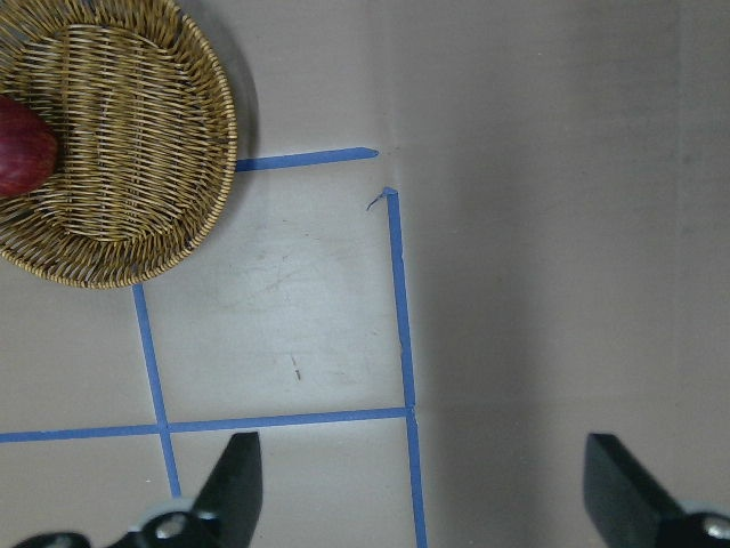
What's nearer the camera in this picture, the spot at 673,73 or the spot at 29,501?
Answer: the spot at 673,73
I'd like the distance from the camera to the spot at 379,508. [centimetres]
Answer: ~50.4 centimeters
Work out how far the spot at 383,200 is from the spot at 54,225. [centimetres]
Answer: ~28.5 centimeters
